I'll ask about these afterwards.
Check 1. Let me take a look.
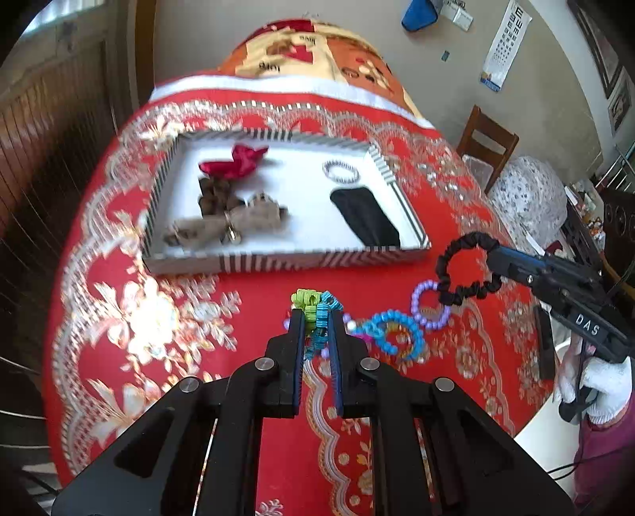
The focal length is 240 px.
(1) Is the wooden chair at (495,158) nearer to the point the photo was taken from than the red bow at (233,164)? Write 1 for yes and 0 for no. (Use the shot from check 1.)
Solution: 0
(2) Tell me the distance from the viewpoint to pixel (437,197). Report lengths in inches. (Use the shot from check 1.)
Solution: About 17.0 inches
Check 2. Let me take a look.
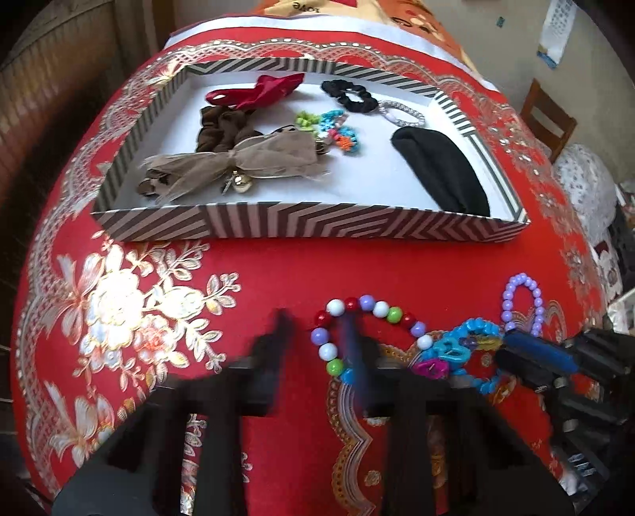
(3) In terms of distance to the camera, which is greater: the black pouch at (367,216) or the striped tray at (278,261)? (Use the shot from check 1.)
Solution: The black pouch
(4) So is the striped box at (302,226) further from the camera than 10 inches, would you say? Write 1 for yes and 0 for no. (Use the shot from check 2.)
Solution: 0
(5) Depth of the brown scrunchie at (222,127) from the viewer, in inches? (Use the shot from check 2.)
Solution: About 6.4 inches
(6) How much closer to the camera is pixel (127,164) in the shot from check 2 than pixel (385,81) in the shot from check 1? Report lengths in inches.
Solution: 16.3 inches
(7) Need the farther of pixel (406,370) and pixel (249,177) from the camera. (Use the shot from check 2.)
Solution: Pixel (249,177)
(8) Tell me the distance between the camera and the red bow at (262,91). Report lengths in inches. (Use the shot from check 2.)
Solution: About 6.5 inches
